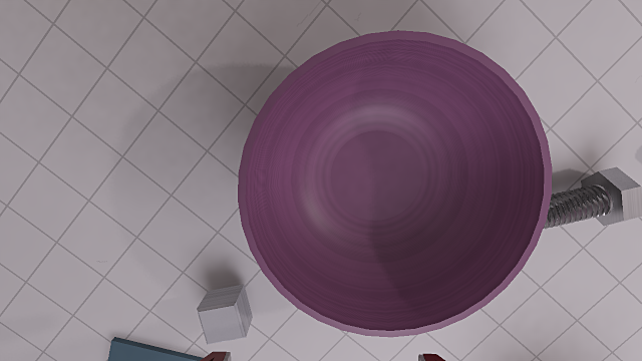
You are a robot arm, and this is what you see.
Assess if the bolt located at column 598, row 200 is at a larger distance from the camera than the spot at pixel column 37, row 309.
nope
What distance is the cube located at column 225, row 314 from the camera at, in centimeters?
around 17.3 cm
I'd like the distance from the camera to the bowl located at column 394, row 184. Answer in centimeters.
around 17.7 cm
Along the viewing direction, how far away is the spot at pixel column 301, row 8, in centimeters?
around 16.5 cm
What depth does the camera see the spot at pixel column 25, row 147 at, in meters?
around 0.178 m
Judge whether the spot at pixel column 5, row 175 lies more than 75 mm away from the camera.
yep
